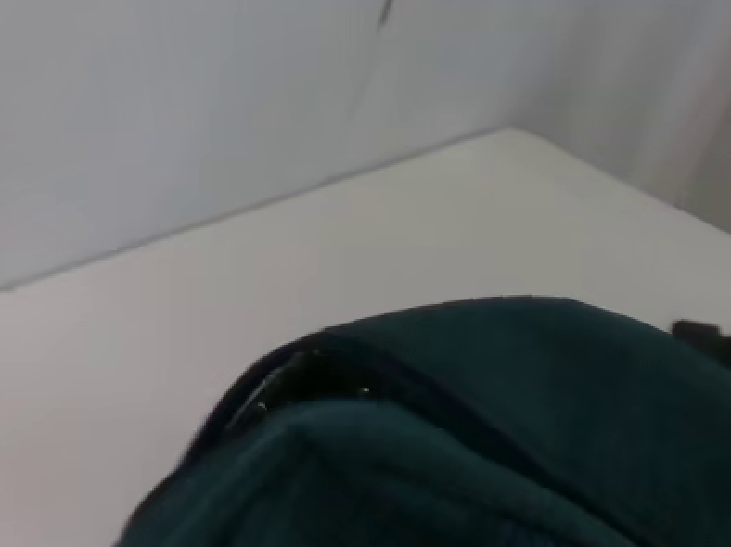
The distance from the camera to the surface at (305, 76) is 57.8 centimetres.
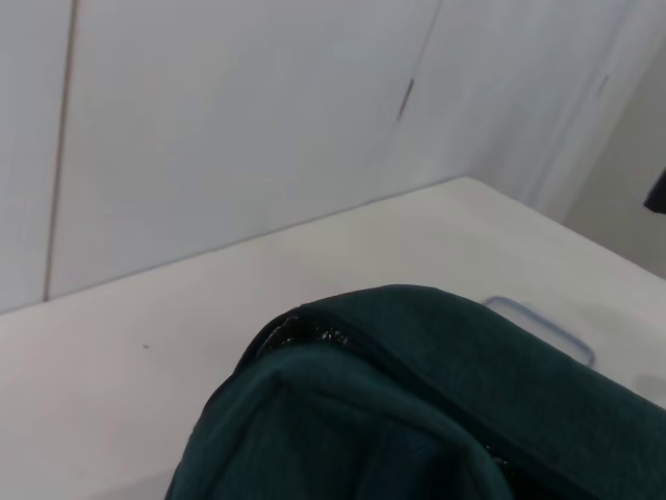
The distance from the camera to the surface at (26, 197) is 36.4 centimetres.
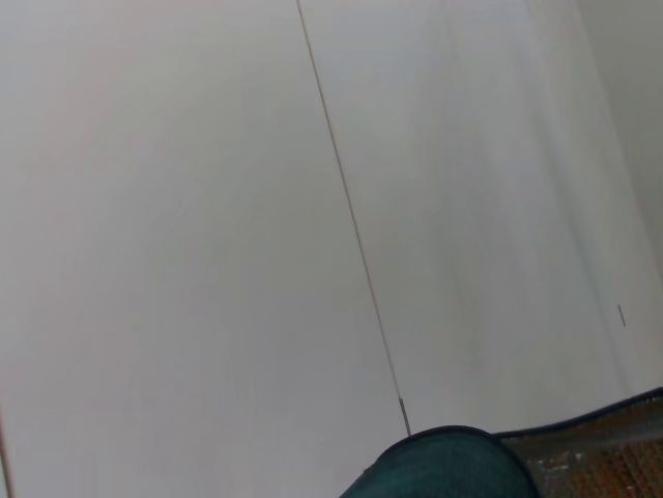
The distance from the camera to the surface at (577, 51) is 146.6 centimetres.
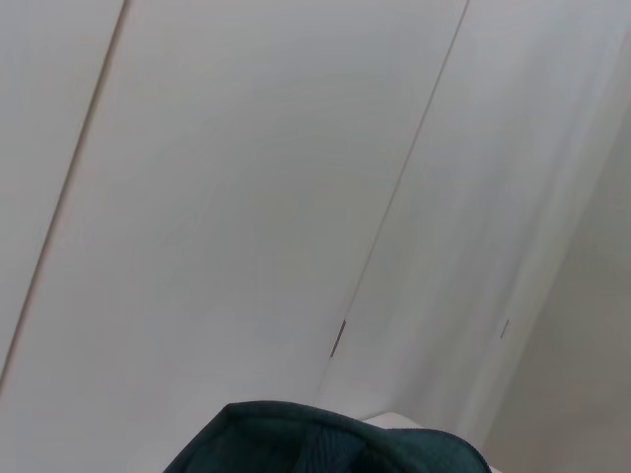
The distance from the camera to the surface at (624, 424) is 149.6 centimetres.
